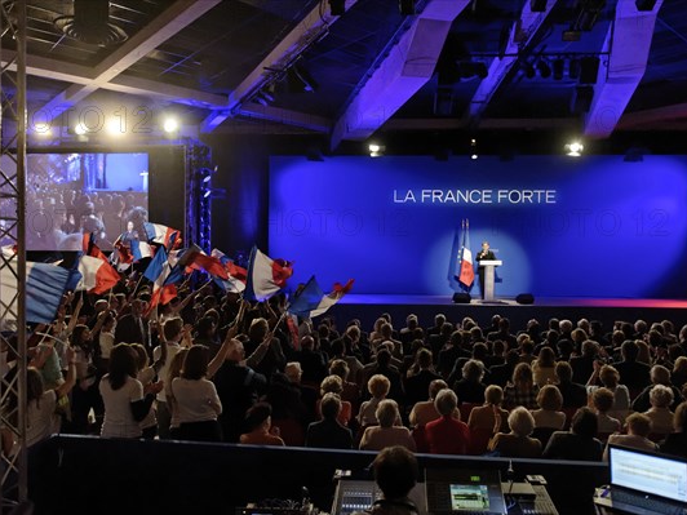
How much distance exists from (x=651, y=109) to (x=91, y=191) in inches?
483

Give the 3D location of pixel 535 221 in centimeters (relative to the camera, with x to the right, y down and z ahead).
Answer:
(441, -83, 1686)

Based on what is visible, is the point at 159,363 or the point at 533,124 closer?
the point at 159,363

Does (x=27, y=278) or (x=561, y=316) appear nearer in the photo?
(x=27, y=278)

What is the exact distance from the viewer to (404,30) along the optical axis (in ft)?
36.0

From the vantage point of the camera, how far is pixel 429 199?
1710 centimetres

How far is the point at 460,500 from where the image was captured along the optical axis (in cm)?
333

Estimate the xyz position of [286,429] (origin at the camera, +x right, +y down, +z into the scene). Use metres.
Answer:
(-0.39, 1.17, 5.03)

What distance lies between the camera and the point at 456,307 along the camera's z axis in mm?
13667

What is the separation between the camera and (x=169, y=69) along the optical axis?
1311 cm

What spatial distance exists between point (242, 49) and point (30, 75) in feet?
12.4

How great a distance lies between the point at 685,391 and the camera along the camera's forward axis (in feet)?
16.3

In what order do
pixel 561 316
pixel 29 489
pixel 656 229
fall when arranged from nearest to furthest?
pixel 29 489, pixel 561 316, pixel 656 229

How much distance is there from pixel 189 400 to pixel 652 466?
9.13 feet

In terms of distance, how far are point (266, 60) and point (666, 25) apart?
20.3 ft

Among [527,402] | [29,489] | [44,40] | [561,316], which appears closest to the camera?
[29,489]

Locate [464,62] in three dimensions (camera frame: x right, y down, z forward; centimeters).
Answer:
(195, -316, 1190)

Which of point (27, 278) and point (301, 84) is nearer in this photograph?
point (27, 278)

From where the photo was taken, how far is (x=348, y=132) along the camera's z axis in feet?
52.2

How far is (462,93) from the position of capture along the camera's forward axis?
50.6ft

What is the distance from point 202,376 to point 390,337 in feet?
13.8

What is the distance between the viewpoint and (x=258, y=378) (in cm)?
544

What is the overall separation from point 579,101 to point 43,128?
1073 centimetres
